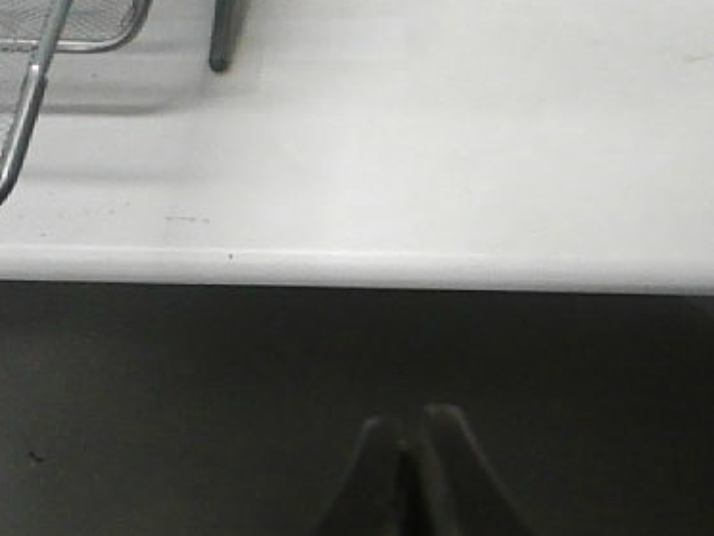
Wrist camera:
Query: Between the spot at column 219, row 8 and the spot at column 238, row 471, which is nearer the lens?
Options: the spot at column 238, row 471 | the spot at column 219, row 8
Result: the spot at column 219, row 8
Query: Depth ordering question: the spot at column 482, row 166 in front of the spot at column 271, row 389 relative to the camera?
Options: No | Yes
Result: Yes
Query: How far does the camera sit from the spot at column 400, row 175?
Options: 67.5 cm | 45.1 cm
Result: 45.1 cm
Query: For this image, determine the depth of the spot at column 478, row 58.
Options: 169.1 cm | 25.8 cm | 48.3 cm | 90.4 cm
Result: 48.3 cm
Query: the depth at the spot at column 240, row 316?
Options: 116.9 cm | 344.1 cm | 200.5 cm
Result: 116.9 cm
